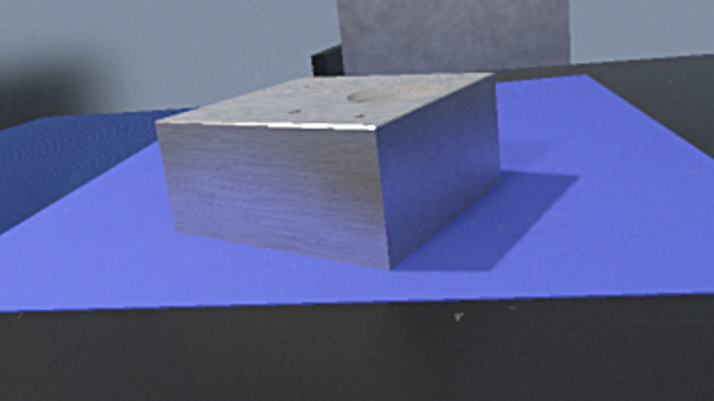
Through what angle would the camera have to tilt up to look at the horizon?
About 19°.
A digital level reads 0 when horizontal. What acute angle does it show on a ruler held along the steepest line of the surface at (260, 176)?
About 90°.
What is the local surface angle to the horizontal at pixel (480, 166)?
About 90°.
